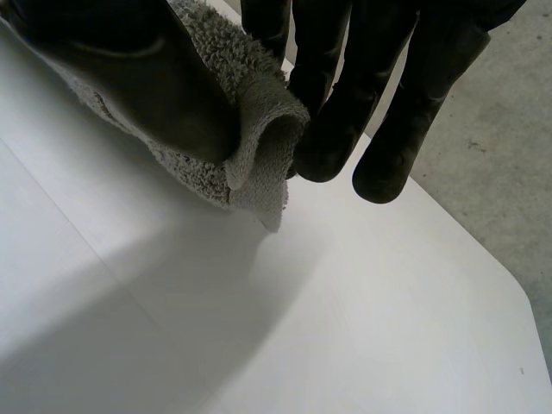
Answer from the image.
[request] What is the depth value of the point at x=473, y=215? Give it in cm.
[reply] 58.1
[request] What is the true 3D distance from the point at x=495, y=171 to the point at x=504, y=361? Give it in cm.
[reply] 30.9
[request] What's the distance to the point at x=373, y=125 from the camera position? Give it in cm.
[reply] 61.4
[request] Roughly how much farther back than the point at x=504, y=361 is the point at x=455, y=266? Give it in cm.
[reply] 9.1
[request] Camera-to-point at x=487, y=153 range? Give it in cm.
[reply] 54.2
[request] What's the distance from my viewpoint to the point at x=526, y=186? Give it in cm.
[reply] 53.0
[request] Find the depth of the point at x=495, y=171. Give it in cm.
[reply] 54.4
